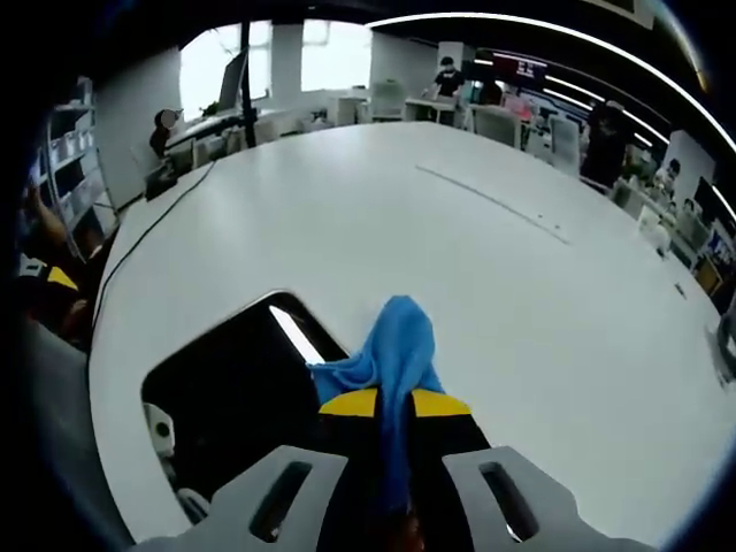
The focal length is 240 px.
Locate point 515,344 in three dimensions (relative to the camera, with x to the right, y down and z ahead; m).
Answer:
(0.097, 0.046, 0.153)

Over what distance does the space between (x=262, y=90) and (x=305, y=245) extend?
477.4cm

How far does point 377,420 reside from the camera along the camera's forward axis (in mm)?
82

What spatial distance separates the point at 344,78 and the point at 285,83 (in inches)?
48.22

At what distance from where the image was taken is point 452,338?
0.156 m

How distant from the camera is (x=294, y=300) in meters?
0.167

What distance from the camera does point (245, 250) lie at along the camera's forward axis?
0.212m

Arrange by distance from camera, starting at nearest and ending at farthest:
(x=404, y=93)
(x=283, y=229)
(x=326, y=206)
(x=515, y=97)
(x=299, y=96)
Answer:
(x=283, y=229) → (x=326, y=206) → (x=515, y=97) → (x=404, y=93) → (x=299, y=96)

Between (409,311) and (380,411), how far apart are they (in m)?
0.053

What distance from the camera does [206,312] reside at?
15.6cm

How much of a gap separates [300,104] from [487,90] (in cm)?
365.9

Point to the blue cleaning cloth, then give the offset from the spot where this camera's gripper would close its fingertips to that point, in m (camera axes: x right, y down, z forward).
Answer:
(391, 345), offset (-0.007, -0.025, -0.015)

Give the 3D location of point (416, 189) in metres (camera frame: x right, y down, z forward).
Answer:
(0.049, -0.130, 0.323)

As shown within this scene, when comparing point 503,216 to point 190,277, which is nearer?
point 190,277

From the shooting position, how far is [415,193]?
311 mm

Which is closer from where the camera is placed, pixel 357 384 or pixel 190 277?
pixel 357 384

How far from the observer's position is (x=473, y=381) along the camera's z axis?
0.134m

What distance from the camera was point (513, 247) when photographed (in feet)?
0.781
